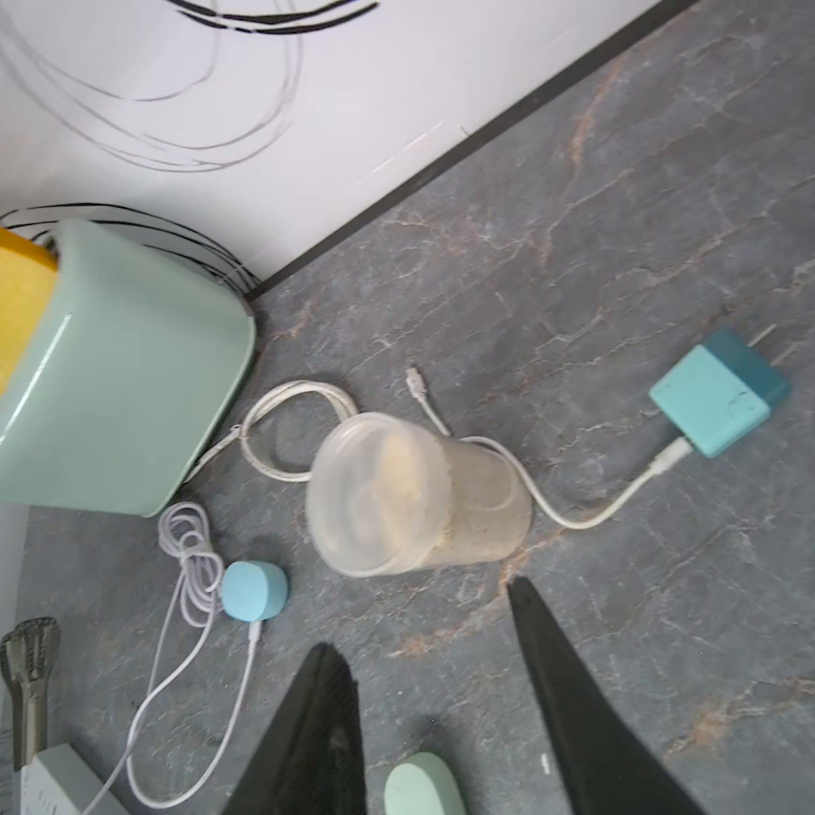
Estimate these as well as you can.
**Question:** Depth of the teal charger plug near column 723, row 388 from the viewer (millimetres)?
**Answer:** Close to 241mm.

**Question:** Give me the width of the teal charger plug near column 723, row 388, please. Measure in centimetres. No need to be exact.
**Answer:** About 6cm across.

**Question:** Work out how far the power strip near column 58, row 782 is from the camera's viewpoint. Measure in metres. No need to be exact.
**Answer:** Close to 0.36m.

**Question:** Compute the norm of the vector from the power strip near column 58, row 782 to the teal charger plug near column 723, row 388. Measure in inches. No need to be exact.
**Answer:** Best guess: 22in.

